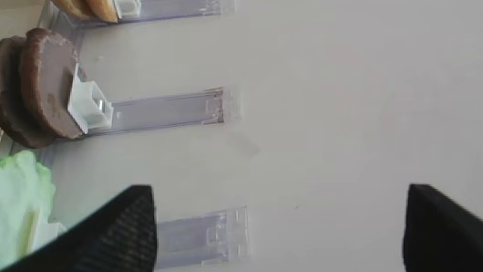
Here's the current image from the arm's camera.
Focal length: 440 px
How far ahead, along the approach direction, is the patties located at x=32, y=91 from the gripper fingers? Around 20.2 centimeters
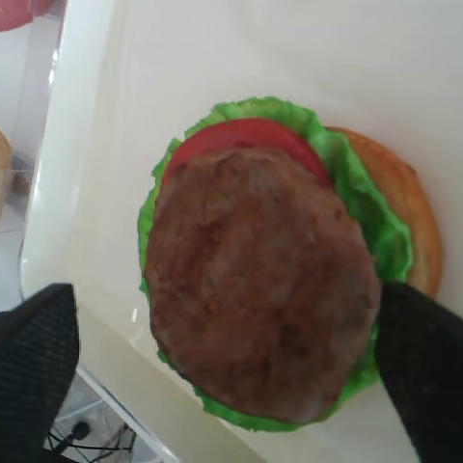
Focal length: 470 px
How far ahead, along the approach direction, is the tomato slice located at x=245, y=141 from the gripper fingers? Around 5.7 centimeters
